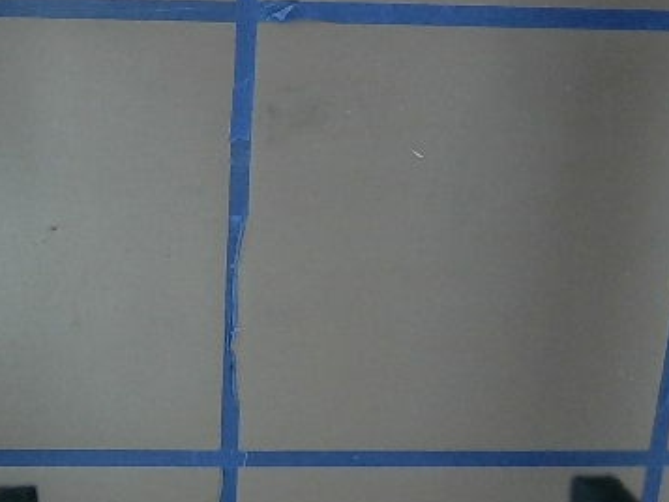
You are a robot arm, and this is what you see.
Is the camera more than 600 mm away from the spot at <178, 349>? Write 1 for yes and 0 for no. 0
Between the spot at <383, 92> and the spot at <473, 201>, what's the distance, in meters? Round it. 0.07 m
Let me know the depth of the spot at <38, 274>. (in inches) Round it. 17 in
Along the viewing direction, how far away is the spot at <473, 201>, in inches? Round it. 18 in
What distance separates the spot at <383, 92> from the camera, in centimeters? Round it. 42 cm
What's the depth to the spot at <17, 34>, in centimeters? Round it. 39 cm
